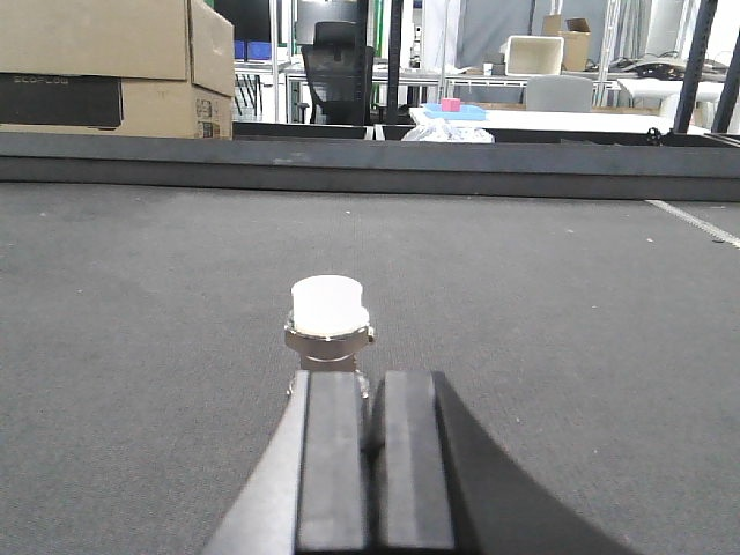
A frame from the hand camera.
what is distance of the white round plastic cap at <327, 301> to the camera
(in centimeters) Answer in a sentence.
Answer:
The camera sees the white round plastic cap at <327, 301> at a depth of 31.0 centimeters.
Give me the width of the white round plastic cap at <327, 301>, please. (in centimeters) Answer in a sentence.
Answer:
The physical width of the white round plastic cap at <327, 301> comes out to 3.9 centimeters.
